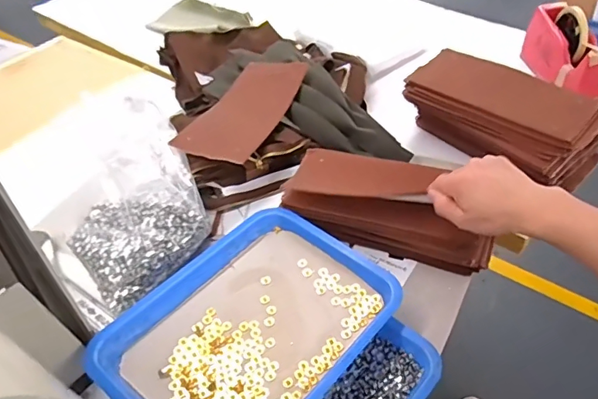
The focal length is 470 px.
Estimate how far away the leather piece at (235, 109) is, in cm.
70.9
